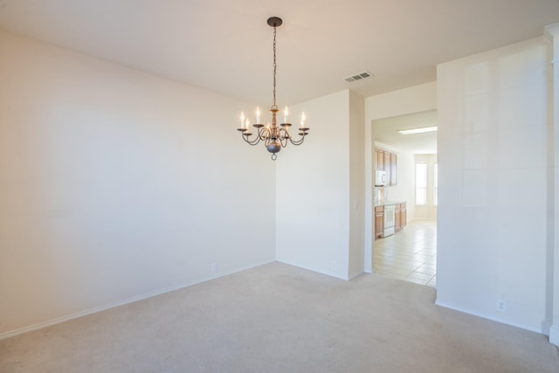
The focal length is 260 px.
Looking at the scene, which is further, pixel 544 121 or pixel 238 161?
pixel 238 161

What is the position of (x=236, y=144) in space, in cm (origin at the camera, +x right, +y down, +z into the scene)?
(-72, -70, 433)

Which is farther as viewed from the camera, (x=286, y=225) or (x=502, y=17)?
(x=286, y=225)

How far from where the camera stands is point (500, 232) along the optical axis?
276cm

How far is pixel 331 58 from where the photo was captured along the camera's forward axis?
299cm

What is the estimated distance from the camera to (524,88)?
2631 millimetres

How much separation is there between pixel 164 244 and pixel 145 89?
2.03m

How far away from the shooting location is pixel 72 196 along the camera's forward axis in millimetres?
2803

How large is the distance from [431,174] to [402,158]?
7.70 feet

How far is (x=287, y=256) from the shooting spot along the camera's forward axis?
4812 mm

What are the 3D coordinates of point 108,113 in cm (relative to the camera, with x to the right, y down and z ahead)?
(-199, -85, 304)

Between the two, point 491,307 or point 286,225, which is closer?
point 491,307

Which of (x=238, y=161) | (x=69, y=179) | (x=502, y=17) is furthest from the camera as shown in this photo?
(x=238, y=161)

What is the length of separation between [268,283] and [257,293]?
1.21ft

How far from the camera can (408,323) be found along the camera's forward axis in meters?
2.72

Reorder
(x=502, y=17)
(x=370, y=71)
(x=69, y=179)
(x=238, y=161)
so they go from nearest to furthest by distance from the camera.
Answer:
1. (x=502, y=17)
2. (x=69, y=179)
3. (x=370, y=71)
4. (x=238, y=161)

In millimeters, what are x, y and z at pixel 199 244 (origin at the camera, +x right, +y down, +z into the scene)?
(-1185, 855, 3859)

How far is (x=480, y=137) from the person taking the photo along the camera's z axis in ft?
9.40

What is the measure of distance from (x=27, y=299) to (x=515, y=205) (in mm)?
5003

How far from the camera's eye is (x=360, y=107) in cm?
422

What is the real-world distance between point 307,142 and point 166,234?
2.63 meters

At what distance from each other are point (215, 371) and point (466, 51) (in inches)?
155

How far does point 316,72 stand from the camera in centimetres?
336
